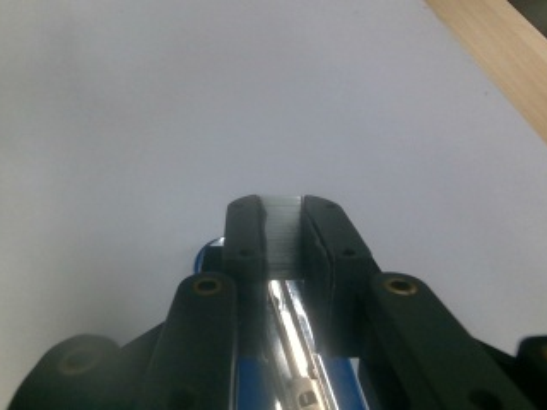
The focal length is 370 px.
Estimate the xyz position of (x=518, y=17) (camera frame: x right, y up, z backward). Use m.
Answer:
(0.209, 0.160, -0.331)

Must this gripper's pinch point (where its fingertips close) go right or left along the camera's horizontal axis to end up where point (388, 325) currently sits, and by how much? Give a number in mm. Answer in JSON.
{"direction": "right", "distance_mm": 18}

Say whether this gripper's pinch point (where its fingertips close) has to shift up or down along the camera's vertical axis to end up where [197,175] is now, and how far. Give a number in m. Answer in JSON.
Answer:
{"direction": "up", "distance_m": 0.023}

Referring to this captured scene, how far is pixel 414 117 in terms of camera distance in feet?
0.80

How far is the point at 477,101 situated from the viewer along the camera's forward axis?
25.3cm

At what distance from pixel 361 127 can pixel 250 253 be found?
0.18 m

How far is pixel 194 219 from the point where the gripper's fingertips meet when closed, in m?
0.10

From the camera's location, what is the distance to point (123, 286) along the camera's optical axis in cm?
17.7

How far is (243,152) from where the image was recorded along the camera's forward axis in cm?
21.9

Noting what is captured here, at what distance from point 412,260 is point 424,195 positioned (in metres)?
0.04

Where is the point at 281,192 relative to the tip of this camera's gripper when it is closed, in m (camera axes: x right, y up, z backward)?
(0.003, 0.014, -0.097)

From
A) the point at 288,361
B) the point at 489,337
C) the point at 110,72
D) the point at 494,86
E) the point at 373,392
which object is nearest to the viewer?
the point at 373,392

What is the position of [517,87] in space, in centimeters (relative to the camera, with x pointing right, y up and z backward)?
(18.3, 8.8, -29.2)

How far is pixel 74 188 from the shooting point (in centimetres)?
19.9

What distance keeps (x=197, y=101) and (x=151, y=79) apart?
37 millimetres

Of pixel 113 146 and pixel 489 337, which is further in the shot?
pixel 113 146

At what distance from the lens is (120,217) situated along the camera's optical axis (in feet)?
0.64

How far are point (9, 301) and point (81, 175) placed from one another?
0.07 metres

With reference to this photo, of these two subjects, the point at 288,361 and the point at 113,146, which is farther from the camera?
the point at 113,146

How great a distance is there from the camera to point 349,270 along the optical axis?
74 millimetres

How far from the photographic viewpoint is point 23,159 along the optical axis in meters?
0.20

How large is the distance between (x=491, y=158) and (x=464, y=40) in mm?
134

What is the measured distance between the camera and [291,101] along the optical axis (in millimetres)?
241

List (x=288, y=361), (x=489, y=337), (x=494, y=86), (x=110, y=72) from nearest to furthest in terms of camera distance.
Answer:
(x=288, y=361) → (x=489, y=337) → (x=110, y=72) → (x=494, y=86)

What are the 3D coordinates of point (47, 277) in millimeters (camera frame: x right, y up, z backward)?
(-112, -36, -176)

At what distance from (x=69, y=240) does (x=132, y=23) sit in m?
0.17
